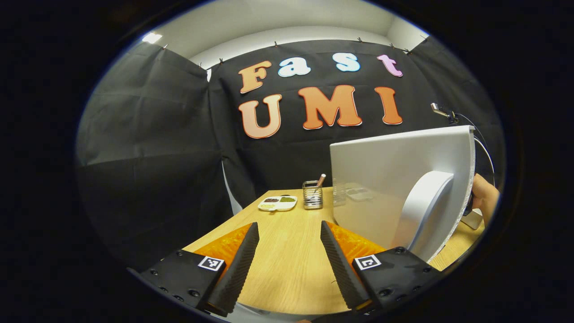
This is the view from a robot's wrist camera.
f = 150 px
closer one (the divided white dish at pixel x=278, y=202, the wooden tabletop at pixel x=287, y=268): the wooden tabletop
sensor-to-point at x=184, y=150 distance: 67.9 centimetres
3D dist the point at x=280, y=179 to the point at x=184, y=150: 66.0 centimetres
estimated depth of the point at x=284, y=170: 94.8 centimetres
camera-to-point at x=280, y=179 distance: 97.0 centimetres
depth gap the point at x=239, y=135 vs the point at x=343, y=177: 64.7 centimetres
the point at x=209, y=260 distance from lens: 6.0 centimetres
